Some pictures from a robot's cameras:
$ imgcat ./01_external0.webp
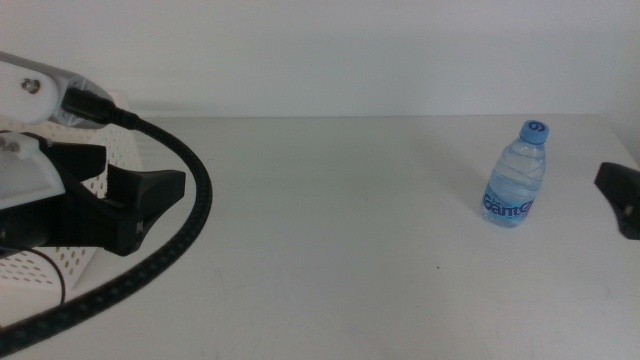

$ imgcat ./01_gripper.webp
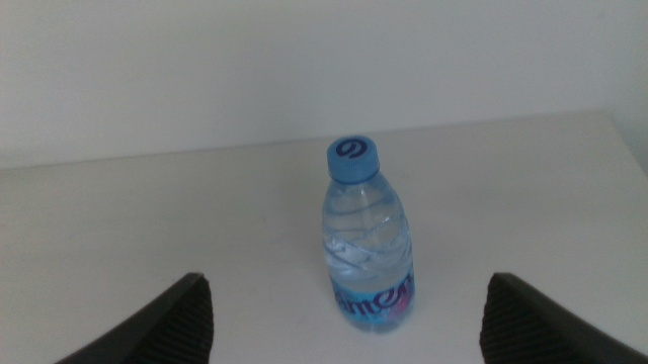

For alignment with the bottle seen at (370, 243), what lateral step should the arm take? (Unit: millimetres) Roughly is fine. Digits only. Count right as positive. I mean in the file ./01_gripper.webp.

+22

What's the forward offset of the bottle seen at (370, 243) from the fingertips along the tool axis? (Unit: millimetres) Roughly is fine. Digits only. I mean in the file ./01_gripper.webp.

160

